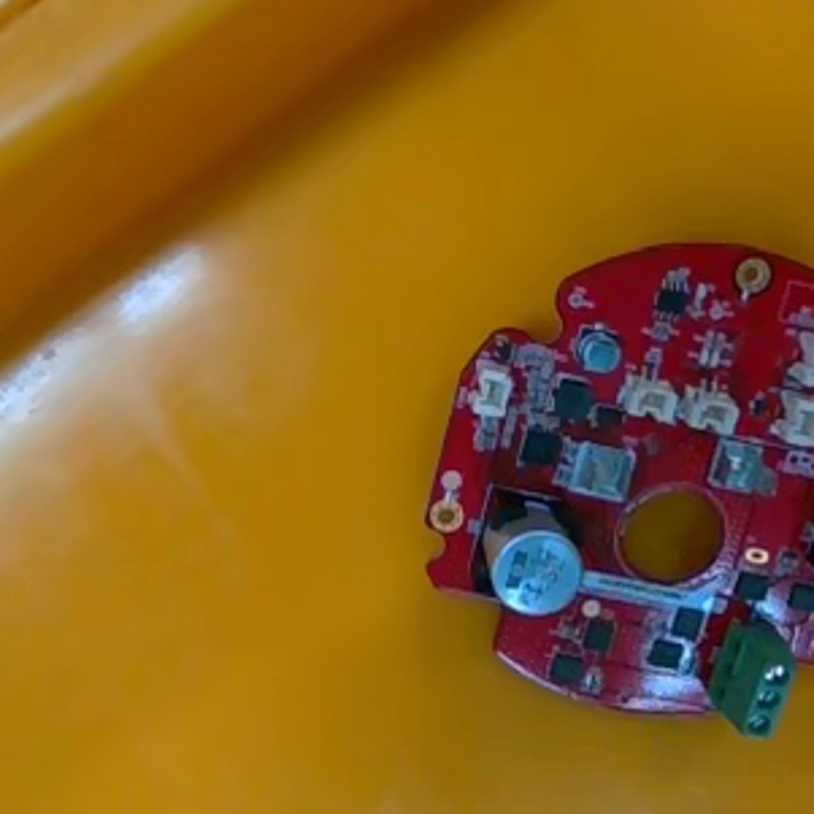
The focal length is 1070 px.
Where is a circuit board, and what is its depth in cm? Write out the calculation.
Pixel: (769, 396)
Edges: (636, 710), (747, 250)
Span in the image = √((747 − 636)² + (710 − 250)²) = 473 px
True span ≈ 8.9 cm
Distance = focal length × true span / span in the image = 1070 × 8.9 / 473 = 20.1 cm
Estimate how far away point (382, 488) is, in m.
0.202
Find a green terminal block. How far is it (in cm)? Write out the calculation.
Pixel: (750, 677)
Edges: (735, 725), (769, 625)
Span in the image = √((769 − 735)² + (725 − 625)²) = 106 px
True span ≈ 2.0 cm
Distance = focal length × true span / span in the image = 1070 × 2.0 / 106 = 20.2 cm
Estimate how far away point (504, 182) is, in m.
0.197
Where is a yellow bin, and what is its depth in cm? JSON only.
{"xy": [136, 101], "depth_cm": 13.9}
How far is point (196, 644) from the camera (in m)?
0.205
